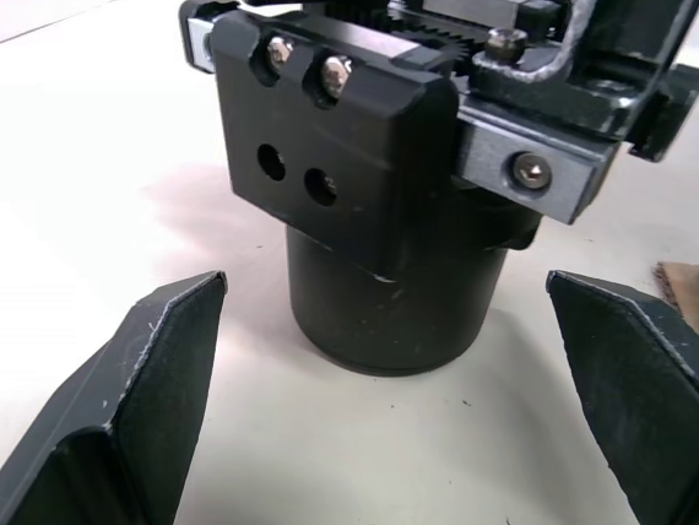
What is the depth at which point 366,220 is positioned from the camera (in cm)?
6.8

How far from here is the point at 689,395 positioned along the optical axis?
0.200 ft

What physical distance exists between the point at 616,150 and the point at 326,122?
0.127 ft

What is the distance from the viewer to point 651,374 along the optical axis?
0.068 metres

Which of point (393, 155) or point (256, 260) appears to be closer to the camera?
point (393, 155)

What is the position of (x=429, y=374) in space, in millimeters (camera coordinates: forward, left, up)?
(104, -17, -24)

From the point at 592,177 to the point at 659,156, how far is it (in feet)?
0.065

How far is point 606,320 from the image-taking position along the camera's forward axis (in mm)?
79

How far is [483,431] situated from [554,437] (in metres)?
0.014

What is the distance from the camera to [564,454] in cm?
9.0

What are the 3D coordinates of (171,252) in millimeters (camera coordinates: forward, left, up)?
(125, 46, 3)

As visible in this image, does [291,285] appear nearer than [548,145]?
No

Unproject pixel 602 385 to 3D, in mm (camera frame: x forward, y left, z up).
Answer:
(80, -42, -21)

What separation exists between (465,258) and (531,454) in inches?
1.57

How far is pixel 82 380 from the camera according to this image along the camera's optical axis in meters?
0.063

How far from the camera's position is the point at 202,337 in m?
0.092

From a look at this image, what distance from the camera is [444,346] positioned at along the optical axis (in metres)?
0.102

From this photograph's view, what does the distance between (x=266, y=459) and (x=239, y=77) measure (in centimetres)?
6.6

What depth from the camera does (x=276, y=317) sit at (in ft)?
0.371

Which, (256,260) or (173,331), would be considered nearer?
(173,331)
